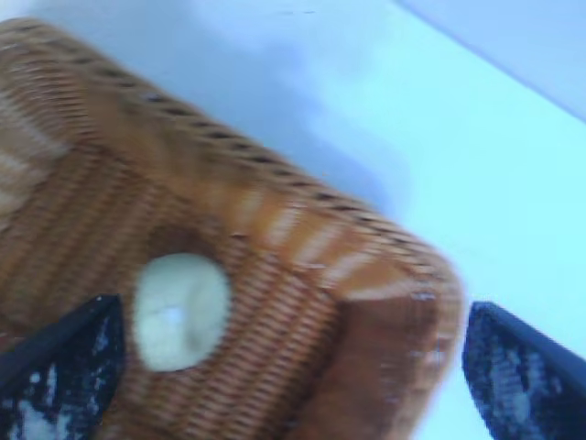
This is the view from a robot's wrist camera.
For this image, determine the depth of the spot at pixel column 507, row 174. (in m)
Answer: Approximately 0.296 metres.
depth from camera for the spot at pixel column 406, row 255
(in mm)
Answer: The depth is 208 millimetres.
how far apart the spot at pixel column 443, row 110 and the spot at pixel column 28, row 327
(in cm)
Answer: roughly 28.1 centimetres
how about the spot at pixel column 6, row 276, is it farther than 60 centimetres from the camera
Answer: no
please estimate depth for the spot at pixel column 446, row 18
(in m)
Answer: About 0.306 metres.
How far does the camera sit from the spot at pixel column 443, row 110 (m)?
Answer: Estimated at 0.299 metres.
